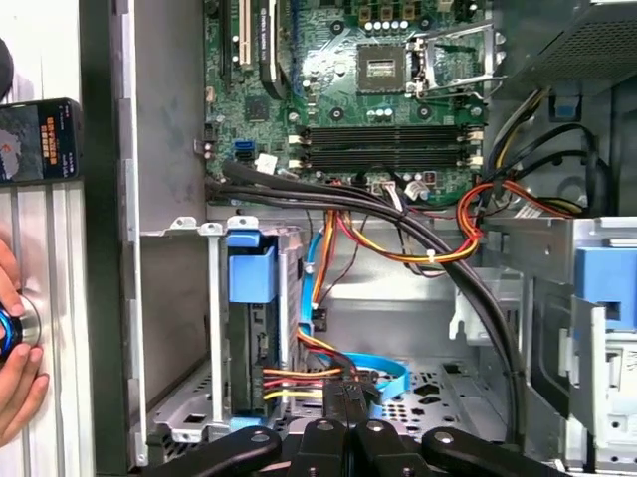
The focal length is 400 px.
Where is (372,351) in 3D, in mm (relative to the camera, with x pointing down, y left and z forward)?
(102, -51, 370)

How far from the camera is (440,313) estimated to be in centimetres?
36.2

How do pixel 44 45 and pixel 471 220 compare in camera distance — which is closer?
pixel 471 220

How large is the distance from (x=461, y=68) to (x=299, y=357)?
0.271 meters

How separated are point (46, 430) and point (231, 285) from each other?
1.164 ft

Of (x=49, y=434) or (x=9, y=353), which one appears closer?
(x=9, y=353)

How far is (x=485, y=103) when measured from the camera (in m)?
0.339

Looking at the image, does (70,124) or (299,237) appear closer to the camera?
(299,237)

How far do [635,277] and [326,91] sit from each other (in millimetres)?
262

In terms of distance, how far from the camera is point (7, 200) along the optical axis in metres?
0.404

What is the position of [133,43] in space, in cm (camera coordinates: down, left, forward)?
(-10.6, 9.8, 20.7)

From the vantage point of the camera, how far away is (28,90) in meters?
0.392

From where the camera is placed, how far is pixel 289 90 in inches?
13.32

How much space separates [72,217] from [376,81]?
1.071 ft

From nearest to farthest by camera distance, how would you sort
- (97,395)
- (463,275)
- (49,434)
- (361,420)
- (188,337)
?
(361,420) → (97,395) → (463,275) → (188,337) → (49,434)

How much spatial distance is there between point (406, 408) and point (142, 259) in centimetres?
21.3

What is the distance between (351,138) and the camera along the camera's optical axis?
0.340m

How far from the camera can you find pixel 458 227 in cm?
32.7

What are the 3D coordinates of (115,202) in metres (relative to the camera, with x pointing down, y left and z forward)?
(-0.021, 0.107, 0.206)

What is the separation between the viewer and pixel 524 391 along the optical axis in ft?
0.733

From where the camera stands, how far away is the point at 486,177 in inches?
12.75

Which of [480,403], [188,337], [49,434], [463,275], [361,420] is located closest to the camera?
[361,420]

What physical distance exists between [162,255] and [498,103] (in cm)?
30.6
